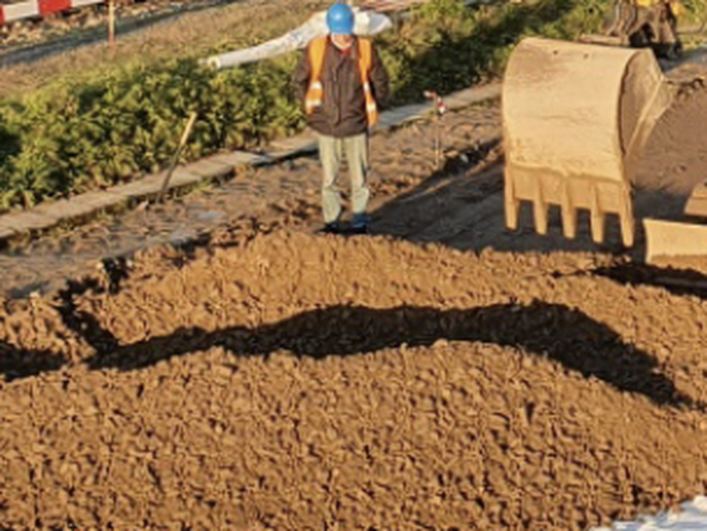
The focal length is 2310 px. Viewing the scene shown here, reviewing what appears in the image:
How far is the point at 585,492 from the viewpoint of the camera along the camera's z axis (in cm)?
1214

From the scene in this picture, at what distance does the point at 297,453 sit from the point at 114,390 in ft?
4.01

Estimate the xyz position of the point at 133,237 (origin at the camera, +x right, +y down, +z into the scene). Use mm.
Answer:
(-1565, -201, 16599)

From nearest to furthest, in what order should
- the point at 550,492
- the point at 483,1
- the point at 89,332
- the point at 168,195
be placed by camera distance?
the point at 550,492, the point at 89,332, the point at 168,195, the point at 483,1

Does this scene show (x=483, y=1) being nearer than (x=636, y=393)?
No

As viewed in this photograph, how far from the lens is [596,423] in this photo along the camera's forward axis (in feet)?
41.4

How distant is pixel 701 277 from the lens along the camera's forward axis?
1537 cm

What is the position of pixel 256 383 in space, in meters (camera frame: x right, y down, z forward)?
(-0.53, 0.65, 12.82)

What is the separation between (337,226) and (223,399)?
402 centimetres

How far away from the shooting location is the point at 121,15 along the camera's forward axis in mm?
23384

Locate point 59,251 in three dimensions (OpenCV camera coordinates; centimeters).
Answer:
(-205, -10, 1627)

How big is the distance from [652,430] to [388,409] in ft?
4.77

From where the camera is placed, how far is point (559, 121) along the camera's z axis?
1487 cm

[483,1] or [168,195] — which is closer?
[168,195]

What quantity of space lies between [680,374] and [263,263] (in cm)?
294

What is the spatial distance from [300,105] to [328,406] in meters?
7.12

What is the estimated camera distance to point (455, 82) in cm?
2104

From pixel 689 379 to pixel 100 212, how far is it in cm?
541

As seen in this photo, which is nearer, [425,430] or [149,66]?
[425,430]

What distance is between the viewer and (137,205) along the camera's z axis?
17418 millimetres

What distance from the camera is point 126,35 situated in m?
22.4

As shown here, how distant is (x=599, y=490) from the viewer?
1217cm

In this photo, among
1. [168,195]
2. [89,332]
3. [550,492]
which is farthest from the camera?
[168,195]
